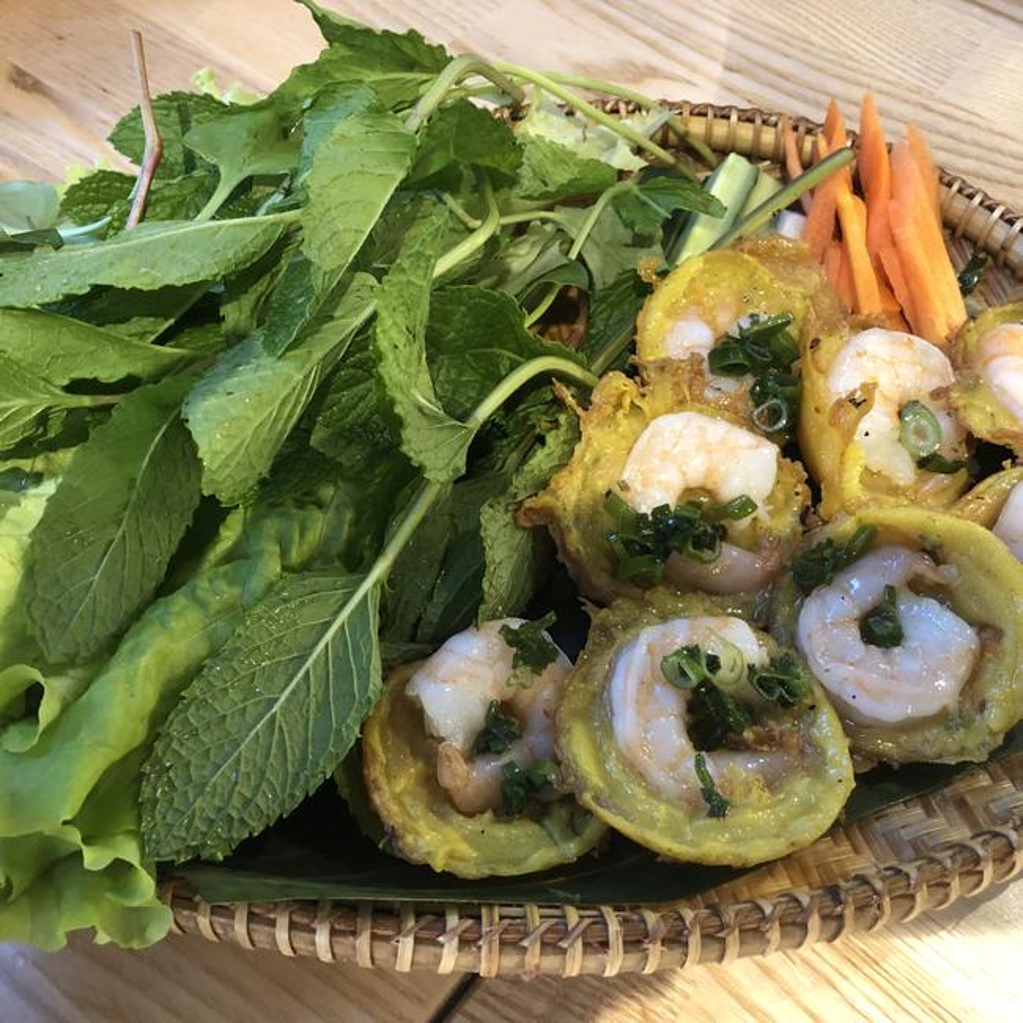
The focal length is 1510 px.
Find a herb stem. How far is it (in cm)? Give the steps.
Location: (150, 137)
Endpoints: (136, 225), (140, 33)
Size in pixels = sqrt((140 - 136)^2 + (225 - 33)^2) = 192 px
Actual size: about 3.9 cm
Depth = focal length * actual size / size in pixels = 1510 * 3.9 / 192 = 30.7 cm
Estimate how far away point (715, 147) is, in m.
0.389
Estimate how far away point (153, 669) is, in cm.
27.3
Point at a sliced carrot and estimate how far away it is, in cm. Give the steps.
Location: (926, 243)
Endpoints: (897, 142), (948, 334)
Size in pixels = sqrt((948 - 897)^2 + (334 - 142)^2) = 199 px
Actual size: about 4.7 cm
Depth = focal length * actual size / size in pixels = 1510 * 4.7 / 199 = 35.7 cm
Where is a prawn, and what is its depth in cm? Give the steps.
Location: (468, 707)
Endpoints: (476, 812), (490, 622)
Size in pixels = sqrt((490 - 476)^2 + (812 - 622)^2) = 191 px
Actual size: about 3.6 cm
Depth = focal length * actual size / size in pixels = 1510 * 3.6 / 191 = 28.5 cm
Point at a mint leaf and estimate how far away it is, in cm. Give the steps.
Location: (110, 526)
Endpoints: (51, 661), (177, 378)
Size in pixels = sqrt((177 - 51)^2 + (661 - 378)^2) = 310 px
Actual size: about 5.7 cm
Depth = focal length * actual size / size in pixels = 1510 * 5.7 / 310 = 27.8 cm
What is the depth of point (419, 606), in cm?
31.3
